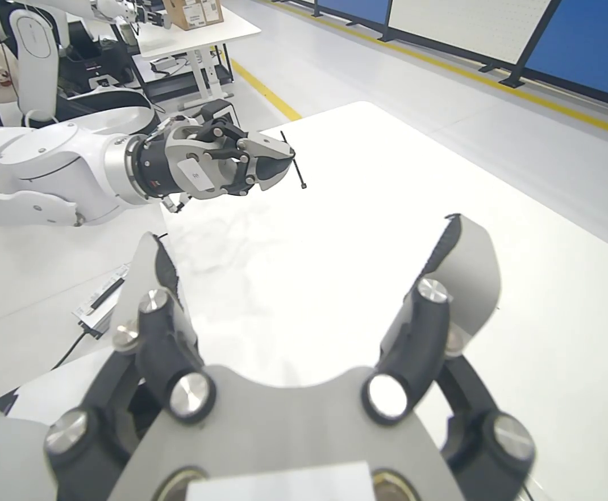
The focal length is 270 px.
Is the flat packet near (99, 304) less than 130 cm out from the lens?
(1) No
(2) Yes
2
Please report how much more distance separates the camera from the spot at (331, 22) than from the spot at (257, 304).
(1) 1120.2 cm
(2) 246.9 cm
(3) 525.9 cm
2
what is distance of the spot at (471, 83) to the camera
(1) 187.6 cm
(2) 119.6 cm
1
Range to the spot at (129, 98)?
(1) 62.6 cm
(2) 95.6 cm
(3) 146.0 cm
3
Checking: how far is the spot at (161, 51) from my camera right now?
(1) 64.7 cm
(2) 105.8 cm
2
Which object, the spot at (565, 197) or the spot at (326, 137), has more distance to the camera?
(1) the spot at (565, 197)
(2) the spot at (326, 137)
1
